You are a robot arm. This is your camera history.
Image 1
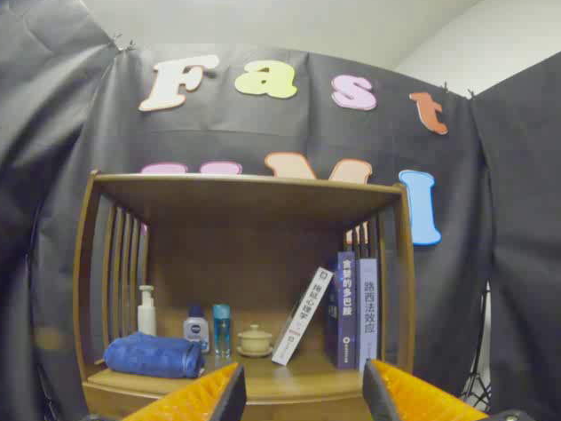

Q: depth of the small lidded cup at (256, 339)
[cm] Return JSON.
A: {"answer_cm": 57.7}
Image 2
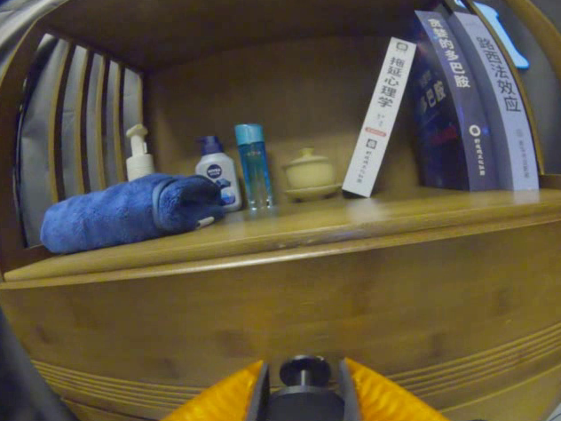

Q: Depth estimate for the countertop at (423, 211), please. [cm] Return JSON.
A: {"answer_cm": 14.6}
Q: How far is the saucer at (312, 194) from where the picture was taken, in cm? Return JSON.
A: {"answer_cm": 37.9}
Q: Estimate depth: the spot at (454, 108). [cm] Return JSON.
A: {"answer_cm": 24.7}
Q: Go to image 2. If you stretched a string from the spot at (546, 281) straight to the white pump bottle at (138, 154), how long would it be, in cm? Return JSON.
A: {"answer_cm": 50.4}
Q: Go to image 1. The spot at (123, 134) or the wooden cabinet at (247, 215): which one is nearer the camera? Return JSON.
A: {"answer": "wooden cabinet at (247, 215)"}
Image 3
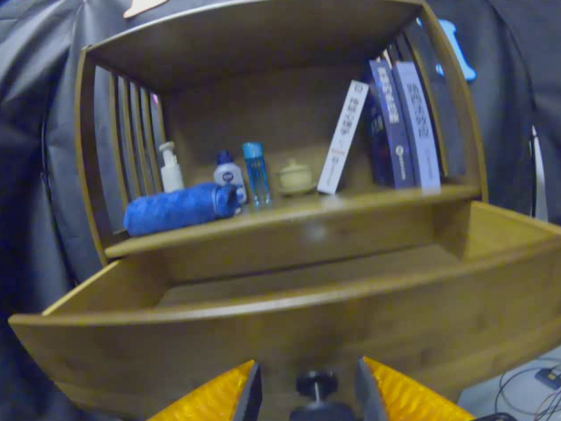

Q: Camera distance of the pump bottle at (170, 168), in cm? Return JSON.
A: {"answer_cm": 58.3}
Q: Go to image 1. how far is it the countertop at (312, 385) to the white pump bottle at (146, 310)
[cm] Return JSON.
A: {"answer_cm": 41.3}
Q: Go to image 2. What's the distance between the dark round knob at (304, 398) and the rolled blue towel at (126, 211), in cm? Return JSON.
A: {"answer_cm": 19.9}
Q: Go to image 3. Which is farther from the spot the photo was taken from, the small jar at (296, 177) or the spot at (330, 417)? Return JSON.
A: {"answer": "small jar at (296, 177)"}
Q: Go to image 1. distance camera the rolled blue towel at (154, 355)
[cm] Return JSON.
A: {"answer_cm": 39.7}
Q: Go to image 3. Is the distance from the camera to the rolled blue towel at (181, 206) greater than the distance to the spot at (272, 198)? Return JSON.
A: {"answer": false}
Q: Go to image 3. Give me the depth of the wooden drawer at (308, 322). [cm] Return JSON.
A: {"answer_cm": 14.4}
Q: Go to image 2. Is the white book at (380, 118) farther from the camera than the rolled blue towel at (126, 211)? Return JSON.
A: {"answer": true}
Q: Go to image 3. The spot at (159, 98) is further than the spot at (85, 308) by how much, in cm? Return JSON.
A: {"answer_cm": 39.1}
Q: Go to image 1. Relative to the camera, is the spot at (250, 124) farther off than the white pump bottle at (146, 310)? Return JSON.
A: {"answer": true}
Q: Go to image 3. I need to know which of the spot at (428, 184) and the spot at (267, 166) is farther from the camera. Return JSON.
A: {"answer": "spot at (267, 166)"}
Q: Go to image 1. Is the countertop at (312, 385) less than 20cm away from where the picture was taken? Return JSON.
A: {"answer": false}
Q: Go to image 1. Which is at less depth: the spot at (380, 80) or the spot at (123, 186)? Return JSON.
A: {"answer": "spot at (123, 186)"}
